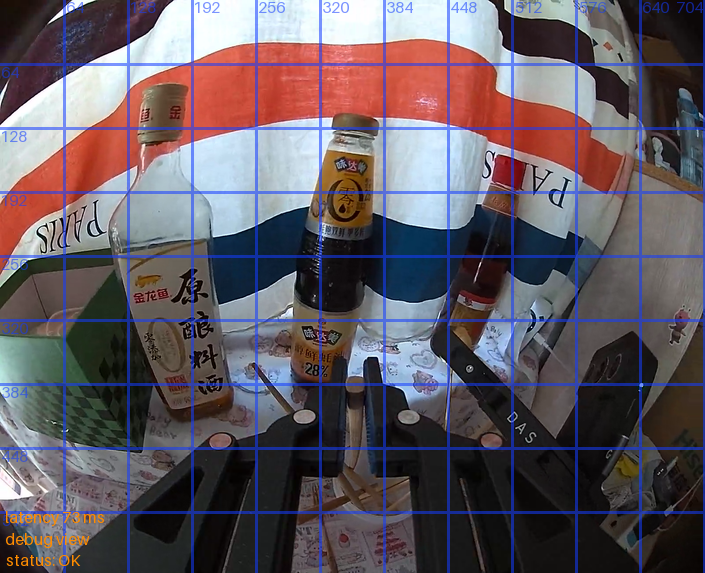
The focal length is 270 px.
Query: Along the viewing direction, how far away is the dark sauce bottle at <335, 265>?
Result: About 19.8 centimeters from the camera.
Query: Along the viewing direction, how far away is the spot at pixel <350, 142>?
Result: 16.1 centimeters or so.
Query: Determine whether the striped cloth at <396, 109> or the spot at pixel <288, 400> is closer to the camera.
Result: The striped cloth at <396, 109> sits closer.
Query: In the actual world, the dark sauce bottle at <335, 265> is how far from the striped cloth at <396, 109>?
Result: That's roughly 12.4 centimeters.
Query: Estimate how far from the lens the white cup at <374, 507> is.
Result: Estimated at 19.3 centimeters.
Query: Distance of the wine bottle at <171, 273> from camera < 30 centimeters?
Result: yes
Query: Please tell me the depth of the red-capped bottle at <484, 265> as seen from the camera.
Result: I'd estimate 27.3 centimeters.
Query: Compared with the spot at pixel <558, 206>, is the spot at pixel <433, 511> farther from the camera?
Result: no
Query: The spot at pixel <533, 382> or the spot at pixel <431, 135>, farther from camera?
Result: I think the spot at pixel <533, 382>.
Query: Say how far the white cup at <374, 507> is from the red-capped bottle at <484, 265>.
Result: Approximately 27.4 centimeters.
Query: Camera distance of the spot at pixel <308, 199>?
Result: 21.2 centimeters or so.
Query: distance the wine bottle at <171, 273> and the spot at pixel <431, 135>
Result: It's about 18.6 centimeters.
